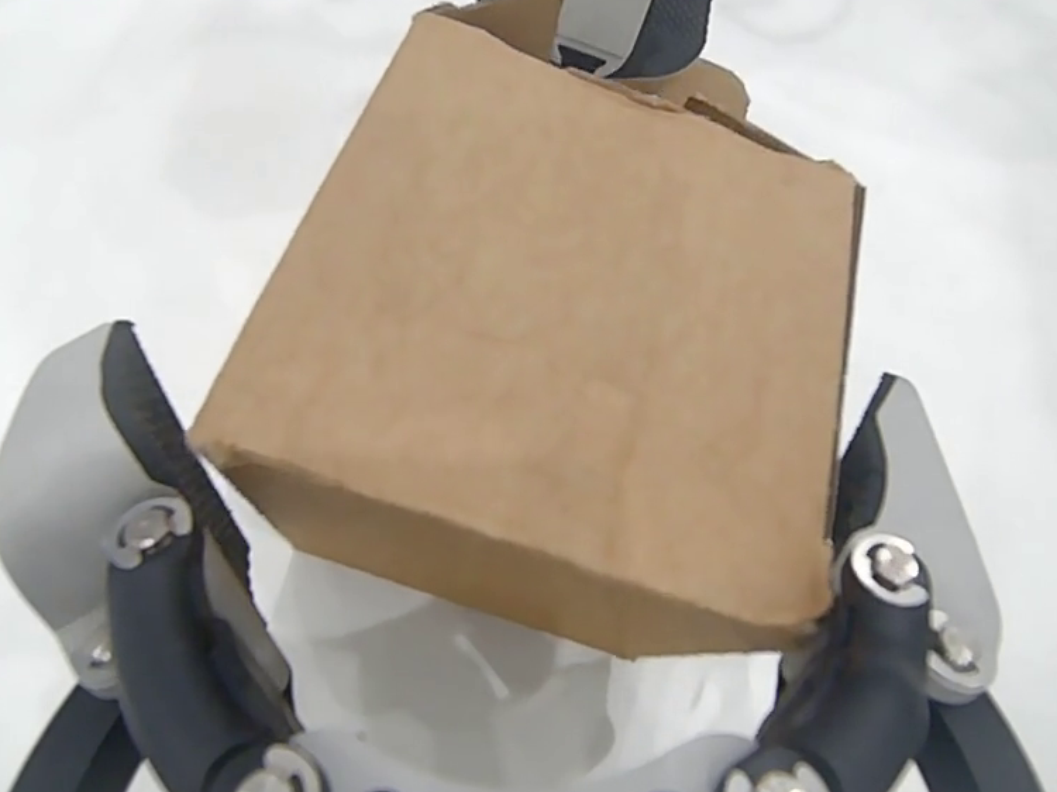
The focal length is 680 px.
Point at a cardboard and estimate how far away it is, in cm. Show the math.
Location: (536, 368)
Edge pixels: (307, 213), (833, 461)
Apparent size = sqrt((833 - 307)**2 + (461 - 213)**2) = 582 px
Actual size ~ 8.1 cm
Depth = focal length * actual size / apparent size = 680 * 8.1 / 582 = 9.5 cm
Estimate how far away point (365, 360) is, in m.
0.09
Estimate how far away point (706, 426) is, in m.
0.09
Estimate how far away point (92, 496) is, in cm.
7.7
